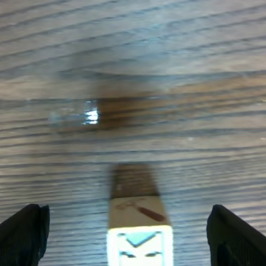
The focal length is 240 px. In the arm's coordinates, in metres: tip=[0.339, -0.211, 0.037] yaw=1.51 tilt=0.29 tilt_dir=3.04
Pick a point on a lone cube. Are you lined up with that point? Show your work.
Lone cube: at (139, 215)
Spot straight below the gripper: (117, 179)
Gap right in the image ≈ 0.012 m
Gap up in the image ≈ -0.012 m
Image right, in the arm's axes = (cos(yaw), sin(yaw)) = (cos(1.51), sin(1.51)) = (0.061, 0.998)
Image up, in the arm's axes = (-sin(yaw), cos(yaw)) = (-0.998, 0.061)
Move = gap right × image right + gap up × image up = 0.012 × (0.061, 0.998) + (-0.012) × (-0.998, 0.061) = (0.013, 0.011) m
Goal = tip + move = (0.339, -0.211) + (0.013, 0.011) = (0.352, -0.200) m
Distance to move = √(0.013² + 0.011²) = 0.017 m
Lined up (within 0.02 m)? 0.017 < 0.02, so yes
